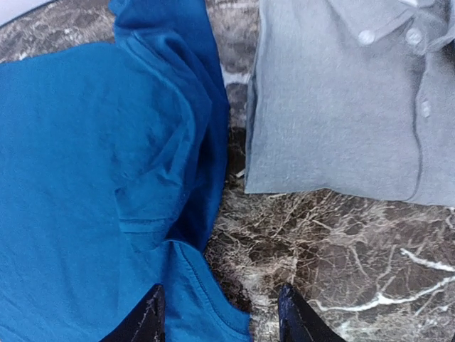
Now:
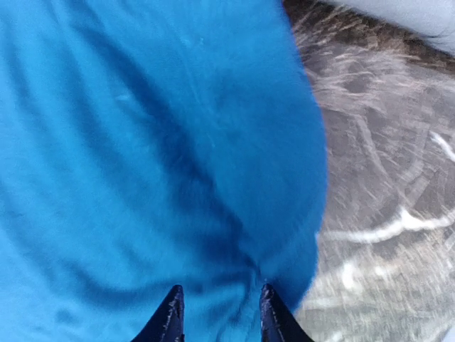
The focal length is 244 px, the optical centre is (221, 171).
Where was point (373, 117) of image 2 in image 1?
[361, 246]
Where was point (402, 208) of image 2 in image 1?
[379, 293]
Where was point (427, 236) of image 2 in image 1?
[397, 307]
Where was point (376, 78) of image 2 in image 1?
[364, 225]
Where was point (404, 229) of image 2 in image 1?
[379, 304]
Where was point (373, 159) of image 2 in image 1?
[359, 268]
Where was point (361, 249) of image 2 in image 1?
[352, 316]
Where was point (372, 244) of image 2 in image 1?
[358, 312]
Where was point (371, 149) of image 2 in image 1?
[358, 263]
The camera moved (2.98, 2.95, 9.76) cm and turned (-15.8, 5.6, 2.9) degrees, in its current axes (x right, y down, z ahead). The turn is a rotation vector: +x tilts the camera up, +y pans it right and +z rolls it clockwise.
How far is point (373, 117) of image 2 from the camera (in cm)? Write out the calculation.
Match in image 1: (361, 246)
Lens distortion: too large to triangulate
Estimated depth ~ 9.1 cm
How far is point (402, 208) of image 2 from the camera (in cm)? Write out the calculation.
Match in image 1: (379, 293)
Lens distortion: too large to triangulate
Estimated depth ~ 9.9 cm
